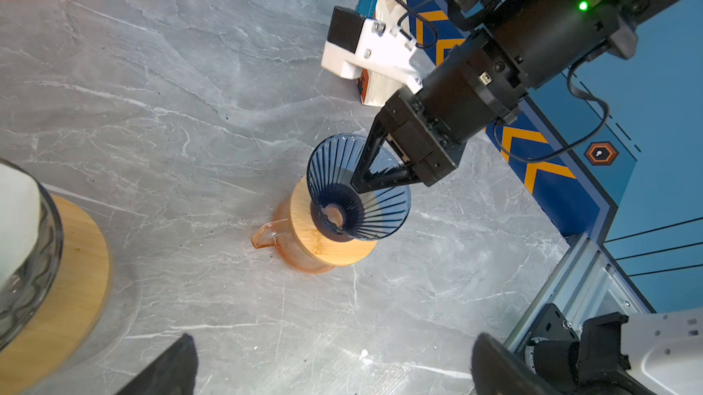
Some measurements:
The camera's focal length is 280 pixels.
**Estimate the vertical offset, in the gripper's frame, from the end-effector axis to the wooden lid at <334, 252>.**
down 8.7 cm

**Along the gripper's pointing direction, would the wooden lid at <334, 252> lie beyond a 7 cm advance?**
yes

